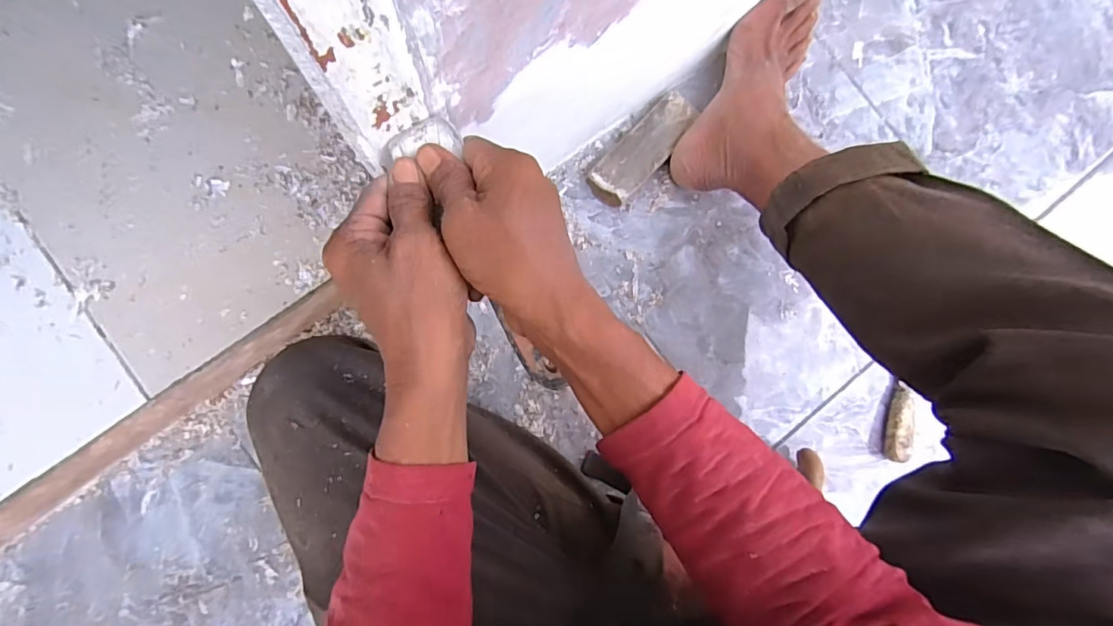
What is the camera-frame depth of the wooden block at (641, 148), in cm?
59.4
